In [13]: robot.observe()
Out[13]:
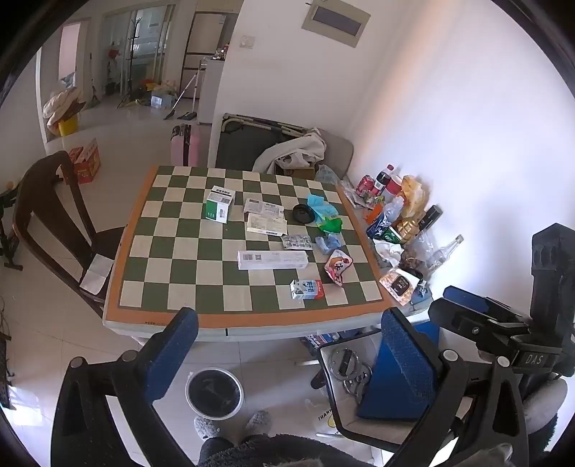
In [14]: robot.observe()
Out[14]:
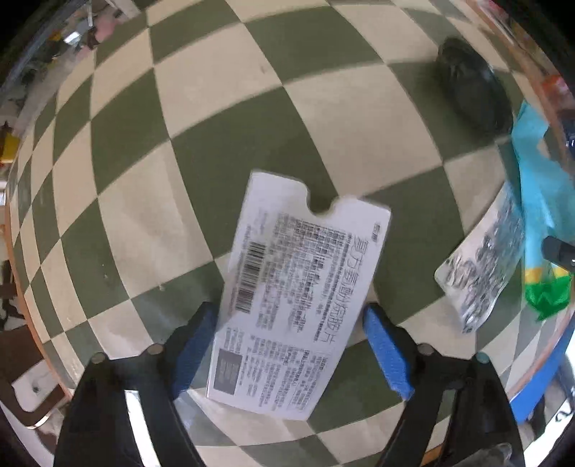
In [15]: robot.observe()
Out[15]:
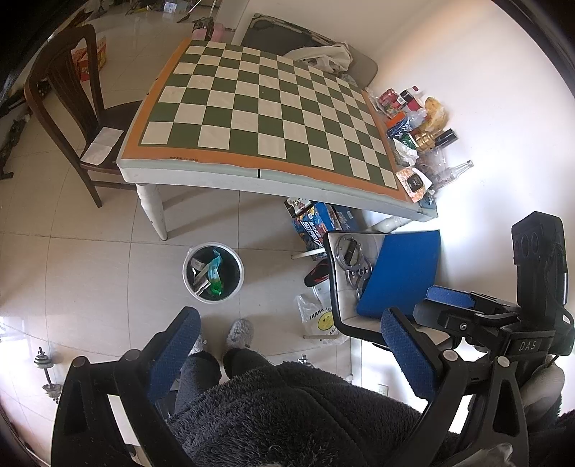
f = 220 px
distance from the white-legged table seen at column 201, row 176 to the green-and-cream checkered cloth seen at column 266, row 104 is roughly 11.0 in
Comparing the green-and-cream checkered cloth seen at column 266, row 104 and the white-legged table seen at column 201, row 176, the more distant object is the green-and-cream checkered cloth.
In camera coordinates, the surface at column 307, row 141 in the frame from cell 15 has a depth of 21.7 in.
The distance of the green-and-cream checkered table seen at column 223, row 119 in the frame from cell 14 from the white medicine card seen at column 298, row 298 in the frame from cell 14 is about 3.8 in.
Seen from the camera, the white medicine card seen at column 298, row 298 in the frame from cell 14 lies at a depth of 3.8 in.
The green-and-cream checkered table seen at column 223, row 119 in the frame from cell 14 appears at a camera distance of 3.7 in.
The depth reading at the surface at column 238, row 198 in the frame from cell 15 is 47.8 in.
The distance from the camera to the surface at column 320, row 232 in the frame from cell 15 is 46.6 in.
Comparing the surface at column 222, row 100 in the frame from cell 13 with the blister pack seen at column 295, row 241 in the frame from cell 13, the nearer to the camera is the blister pack seen at column 295, row 241 in the frame from cell 13.
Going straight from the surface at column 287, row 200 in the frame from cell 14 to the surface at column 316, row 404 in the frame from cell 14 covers 4.8 in.
